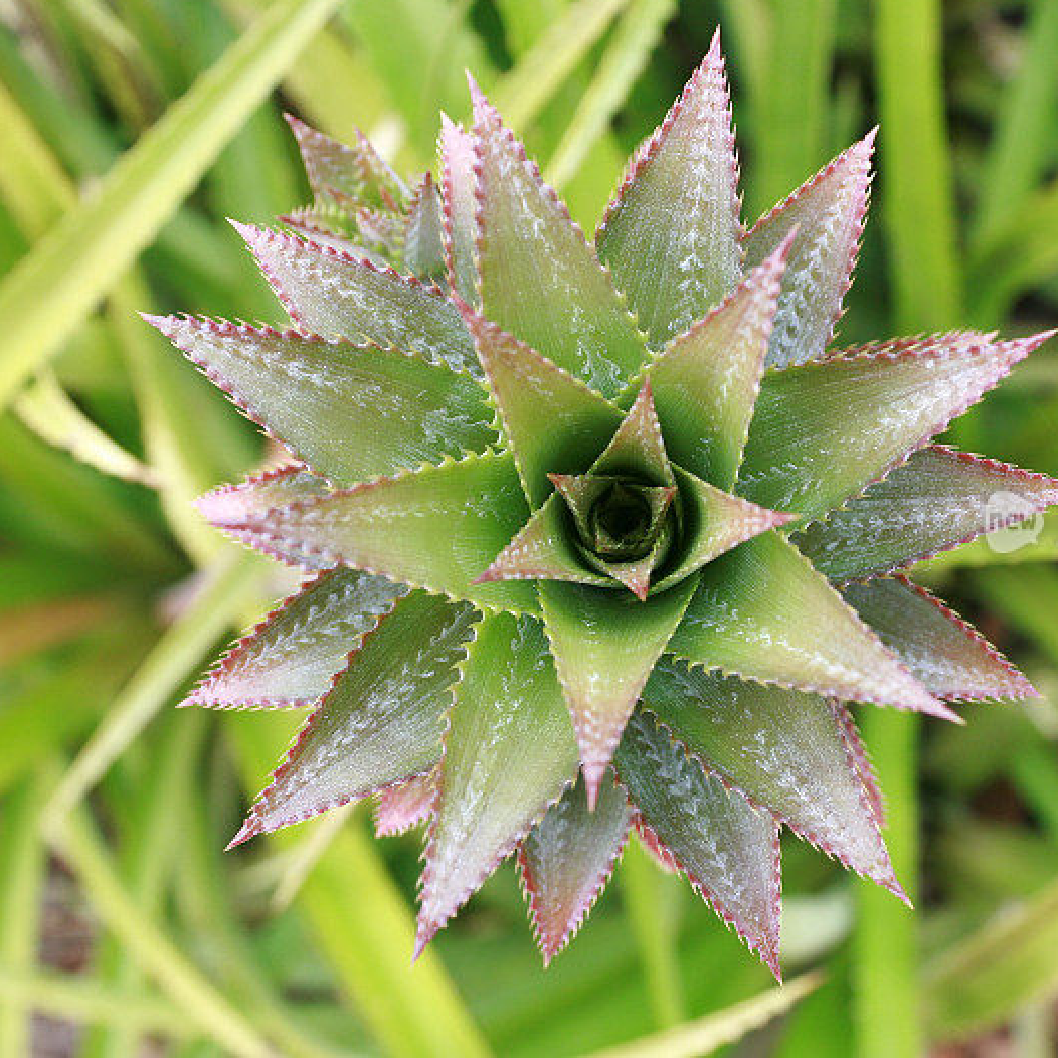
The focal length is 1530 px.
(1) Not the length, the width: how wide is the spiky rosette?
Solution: 15.9 cm
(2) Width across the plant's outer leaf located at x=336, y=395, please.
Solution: 2.2 cm
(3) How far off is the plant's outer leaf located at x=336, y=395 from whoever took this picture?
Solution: 25.7 cm
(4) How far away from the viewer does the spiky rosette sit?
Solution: 26.7 cm
